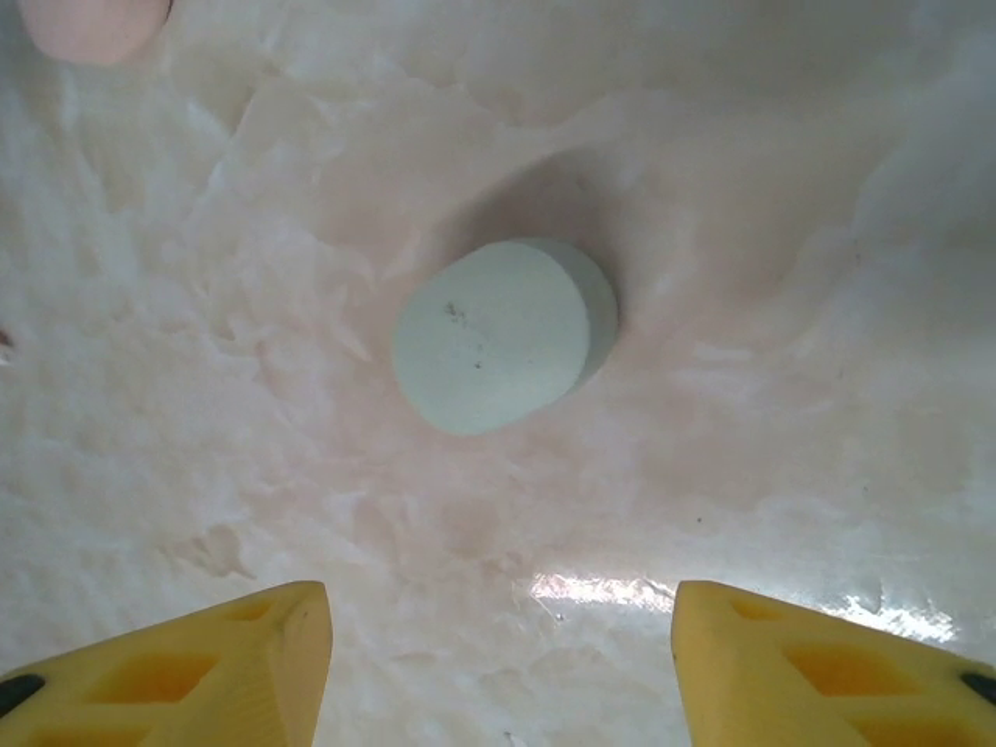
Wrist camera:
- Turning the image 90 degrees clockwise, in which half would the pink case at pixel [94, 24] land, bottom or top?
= top
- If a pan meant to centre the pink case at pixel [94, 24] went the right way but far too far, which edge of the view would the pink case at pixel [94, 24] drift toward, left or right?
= right
